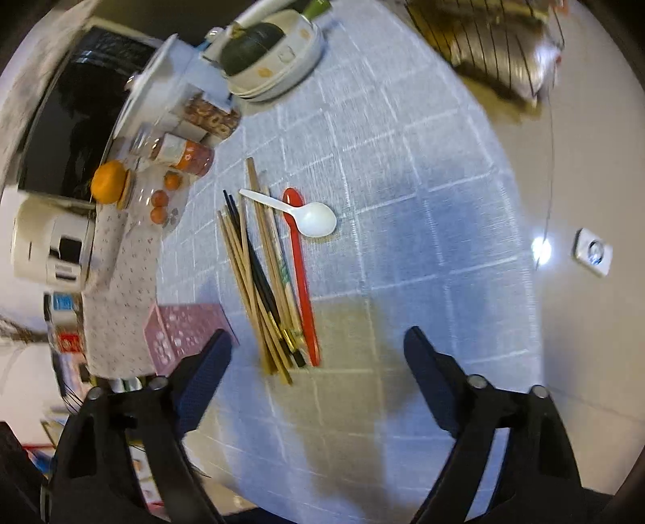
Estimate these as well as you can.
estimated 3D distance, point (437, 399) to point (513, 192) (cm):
17.8
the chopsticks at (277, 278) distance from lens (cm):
26.9
